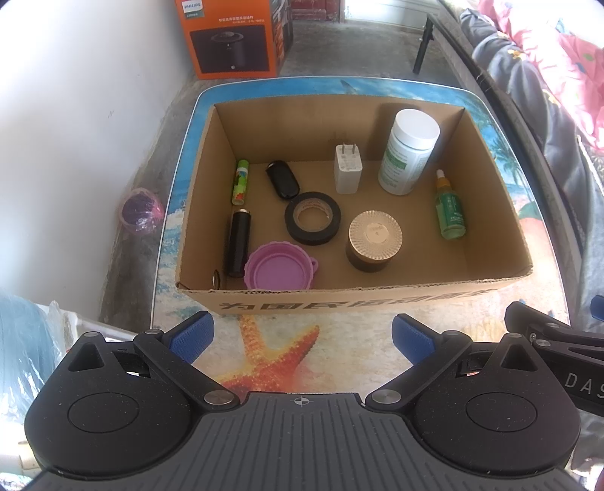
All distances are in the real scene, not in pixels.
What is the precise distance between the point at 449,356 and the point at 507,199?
0.23m

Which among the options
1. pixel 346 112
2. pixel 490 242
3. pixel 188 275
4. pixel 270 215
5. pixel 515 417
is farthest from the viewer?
pixel 270 215

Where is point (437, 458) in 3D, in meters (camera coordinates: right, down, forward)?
(0.026, 0.041, 0.040)

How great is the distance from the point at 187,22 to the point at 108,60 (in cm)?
45.9

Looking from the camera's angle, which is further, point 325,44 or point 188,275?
point 325,44

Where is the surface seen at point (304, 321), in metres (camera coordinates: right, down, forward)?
(0.002, 0.075, 0.291)

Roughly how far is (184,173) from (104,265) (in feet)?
2.18

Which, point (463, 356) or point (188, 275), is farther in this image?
point (188, 275)

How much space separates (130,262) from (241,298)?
807mm

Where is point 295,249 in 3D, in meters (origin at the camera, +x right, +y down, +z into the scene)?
(-0.008, 0.000, 0.299)

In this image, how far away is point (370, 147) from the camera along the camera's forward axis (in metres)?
0.35

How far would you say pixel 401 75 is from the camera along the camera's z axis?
117.5cm

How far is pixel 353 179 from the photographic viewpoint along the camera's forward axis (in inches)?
12.74

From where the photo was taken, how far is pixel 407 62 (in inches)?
48.67

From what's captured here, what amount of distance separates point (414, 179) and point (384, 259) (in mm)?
118

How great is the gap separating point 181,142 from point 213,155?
905 mm

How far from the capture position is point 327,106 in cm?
28.8

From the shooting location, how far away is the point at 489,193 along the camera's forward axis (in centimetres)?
25.3

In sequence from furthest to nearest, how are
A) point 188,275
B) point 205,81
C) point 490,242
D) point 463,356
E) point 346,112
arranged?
point 205,81 > point 346,112 > point 490,242 > point 188,275 > point 463,356

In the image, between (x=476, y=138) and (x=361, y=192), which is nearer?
(x=476, y=138)

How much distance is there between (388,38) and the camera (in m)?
1.35

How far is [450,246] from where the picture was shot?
0.32 meters

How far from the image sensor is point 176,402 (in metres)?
0.06
